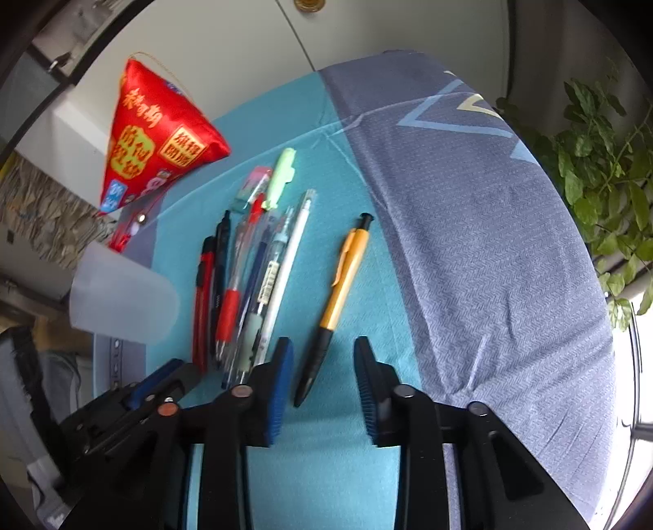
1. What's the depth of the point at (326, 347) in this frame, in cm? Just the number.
14.6
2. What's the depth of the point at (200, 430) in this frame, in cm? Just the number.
6.2
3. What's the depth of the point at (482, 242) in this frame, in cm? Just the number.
13.6
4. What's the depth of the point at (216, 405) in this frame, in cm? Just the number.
6.8
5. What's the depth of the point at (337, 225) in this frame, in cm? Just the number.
17.5
